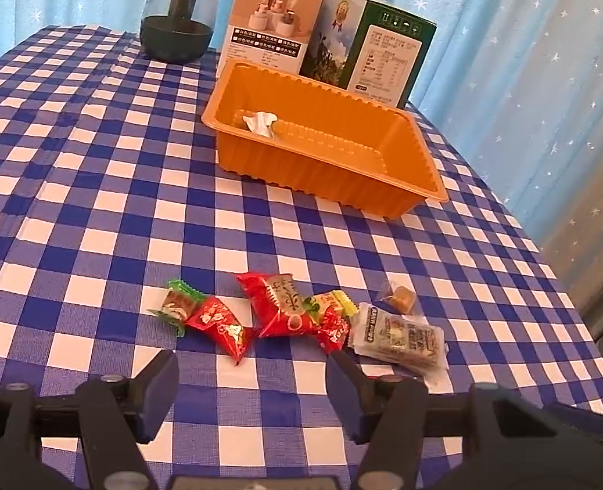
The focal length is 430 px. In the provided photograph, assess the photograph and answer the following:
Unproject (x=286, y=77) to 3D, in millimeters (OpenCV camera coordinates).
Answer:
(-17, -228, 560)

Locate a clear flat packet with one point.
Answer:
(399, 339)

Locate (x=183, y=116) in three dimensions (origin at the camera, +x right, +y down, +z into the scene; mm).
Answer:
(-148, -166, 522)

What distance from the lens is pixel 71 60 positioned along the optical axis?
571 millimetres

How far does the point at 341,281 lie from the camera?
15.53 inches

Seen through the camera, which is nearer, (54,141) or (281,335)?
(281,335)

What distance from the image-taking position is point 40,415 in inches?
3.01

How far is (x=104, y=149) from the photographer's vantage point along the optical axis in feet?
1.39

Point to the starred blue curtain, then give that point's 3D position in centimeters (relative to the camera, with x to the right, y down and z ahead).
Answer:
[526,3], at (53.8, -55.4, 79.0)

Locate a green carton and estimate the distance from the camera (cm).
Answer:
[388,49], 60.2 cm

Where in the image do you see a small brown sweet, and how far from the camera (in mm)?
[399,297], 386 mm

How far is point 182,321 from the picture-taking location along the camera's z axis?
28.7cm

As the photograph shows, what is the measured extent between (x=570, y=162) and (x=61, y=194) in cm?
121.0

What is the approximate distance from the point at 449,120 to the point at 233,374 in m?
0.94

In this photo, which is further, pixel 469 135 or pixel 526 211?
pixel 526 211

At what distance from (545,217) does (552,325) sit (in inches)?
33.66

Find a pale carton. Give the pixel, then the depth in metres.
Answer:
[275, 20], 0.622 metres

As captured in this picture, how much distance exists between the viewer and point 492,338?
0.40 m

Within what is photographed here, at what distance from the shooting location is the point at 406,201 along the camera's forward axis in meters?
0.47

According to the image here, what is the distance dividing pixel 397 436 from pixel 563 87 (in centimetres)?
111.5

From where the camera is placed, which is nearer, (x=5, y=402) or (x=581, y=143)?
(x=5, y=402)

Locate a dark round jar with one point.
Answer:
(179, 17)

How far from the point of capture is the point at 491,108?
970 mm
